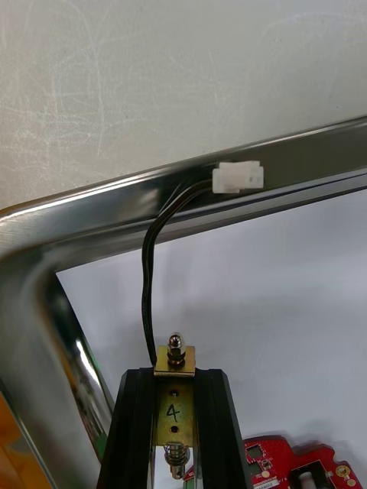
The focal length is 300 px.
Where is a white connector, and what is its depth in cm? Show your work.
Location: (227, 177)
Endpoints: (212, 177), (263, 177)
Size in the image = 263 - 212 = 51 px
Real size: about 1.2 cm
Distance = focal length * real size / size in the image = 300 * 1.2 / 51 = 7.1 cm
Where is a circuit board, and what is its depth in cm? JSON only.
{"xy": [274, 461], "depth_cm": 13.4}
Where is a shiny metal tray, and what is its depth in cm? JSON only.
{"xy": [47, 370], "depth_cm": 10.9}
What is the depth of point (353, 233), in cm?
10.8
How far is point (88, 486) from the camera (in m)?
0.120
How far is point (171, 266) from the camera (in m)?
0.111
